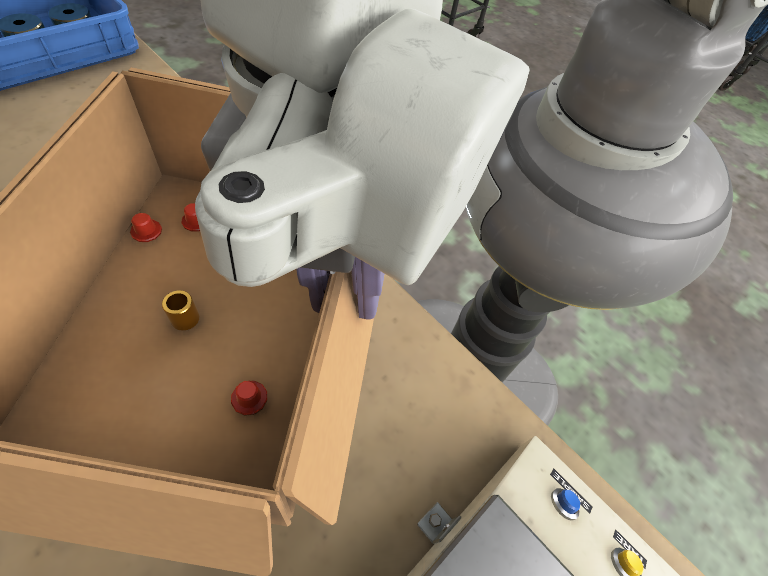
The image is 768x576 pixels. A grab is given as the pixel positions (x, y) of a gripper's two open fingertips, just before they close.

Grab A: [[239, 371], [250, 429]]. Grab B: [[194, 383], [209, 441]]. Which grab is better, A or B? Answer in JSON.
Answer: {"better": "A", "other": "misses"}

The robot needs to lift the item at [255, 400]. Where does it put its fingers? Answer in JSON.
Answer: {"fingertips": [[222, 410], [276, 387]]}

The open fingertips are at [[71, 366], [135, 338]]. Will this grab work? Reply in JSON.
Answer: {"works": false, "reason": "misses"}

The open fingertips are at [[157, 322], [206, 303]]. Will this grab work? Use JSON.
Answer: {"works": true}

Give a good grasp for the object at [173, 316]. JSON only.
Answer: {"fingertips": [[154, 328], [211, 303]]}

